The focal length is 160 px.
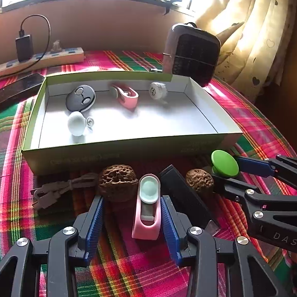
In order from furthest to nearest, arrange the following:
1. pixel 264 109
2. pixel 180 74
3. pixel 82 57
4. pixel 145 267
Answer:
1. pixel 264 109
2. pixel 82 57
3. pixel 180 74
4. pixel 145 267

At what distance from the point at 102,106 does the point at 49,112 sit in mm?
72

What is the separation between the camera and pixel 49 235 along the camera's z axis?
0.300 ft

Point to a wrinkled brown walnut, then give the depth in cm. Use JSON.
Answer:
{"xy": [117, 182], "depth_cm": 11.2}

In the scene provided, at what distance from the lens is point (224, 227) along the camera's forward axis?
0.425 ft

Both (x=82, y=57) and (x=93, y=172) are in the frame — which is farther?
(x=82, y=57)

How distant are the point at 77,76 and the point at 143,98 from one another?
10.6 cm

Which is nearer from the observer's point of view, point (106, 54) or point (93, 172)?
point (93, 172)

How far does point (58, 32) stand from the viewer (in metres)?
0.354

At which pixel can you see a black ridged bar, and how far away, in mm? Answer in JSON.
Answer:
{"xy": [183, 195], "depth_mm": 115}

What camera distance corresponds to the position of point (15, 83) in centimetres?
20.6

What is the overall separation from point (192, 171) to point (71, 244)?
0.362 feet

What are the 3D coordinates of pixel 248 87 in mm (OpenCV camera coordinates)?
(595, -361, 766)

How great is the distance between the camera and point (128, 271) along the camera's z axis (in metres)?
0.090

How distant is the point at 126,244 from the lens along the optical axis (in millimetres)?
104

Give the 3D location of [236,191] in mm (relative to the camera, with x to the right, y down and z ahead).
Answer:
(77, 35, 121)

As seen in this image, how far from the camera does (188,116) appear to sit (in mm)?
238

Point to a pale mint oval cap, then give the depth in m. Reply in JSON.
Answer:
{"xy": [149, 189], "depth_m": 0.115}

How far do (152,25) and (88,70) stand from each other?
0.366m

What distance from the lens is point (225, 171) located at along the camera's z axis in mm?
135
